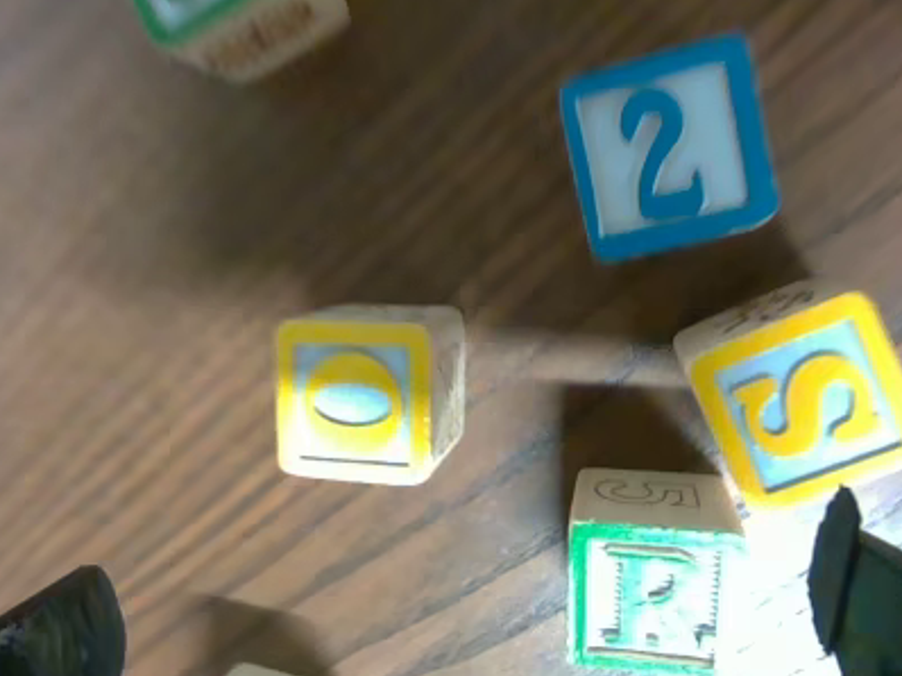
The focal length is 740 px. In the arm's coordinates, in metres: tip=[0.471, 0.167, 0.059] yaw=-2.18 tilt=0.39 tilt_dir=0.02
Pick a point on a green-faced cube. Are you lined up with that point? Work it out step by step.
Green-faced cube: pixel (658, 545)
Where the gripper would land: (527, 473)
Offset right in the picture ≈ 0.027 m
Offset up in the picture ≈ -0.002 m
Picture right, in the arm's axes = (cos(yaw), sin(yaw)) = (cos(-2.18), sin(-2.18)) = (-0.572, -0.820)
Picture up, in the arm's axes = (-sin(yaw), cos(yaw)) = (0.820, -0.572)
Move = offset right × picture right + offset up × picture up = 0.027 × (-0.572, -0.820) + (-0.002) × (0.820, -0.572) = (-0.017, -0.021) m
Target = tip + move = (0.471, 0.167) + (-0.017, -0.021) = (0.454, 0.146) m
Length of the move = √((-0.017)² + (-0.021)²) = 0.027 m
Lined up (within 0.02 m)? 0.027 ≥ 0.02, so no
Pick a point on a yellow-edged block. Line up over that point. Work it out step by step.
Yellow-edged block: pixel (789, 361)
Where the gripper would land: (527, 473)
Offset right in the picture ≈ 0.046 m
Offset up in the picture ≈ 0.030 m
Picture right, in the arm's axes = (cos(yaw), sin(yaw)) = (cos(-2.18), sin(-2.18)) = (-0.572, -0.820)
Picture up, in the arm's axes = (-sin(yaw), cos(yaw)) = (0.820, -0.572)
Move = offset right × picture right + offset up × picture up = 0.046 × (-0.572, -0.820) + 0.030 × (0.820, -0.572) = (-0.002, -0.055) m
Target = tip + move = (0.471, 0.167) + (-0.002, -0.055) = (0.469, 0.112) m
Length of the move = √((-0.002)² + (-0.055)²) = 0.055 m
Lined up before the move (within 0.02 m)? 0.055 ≥ 0.02, so no
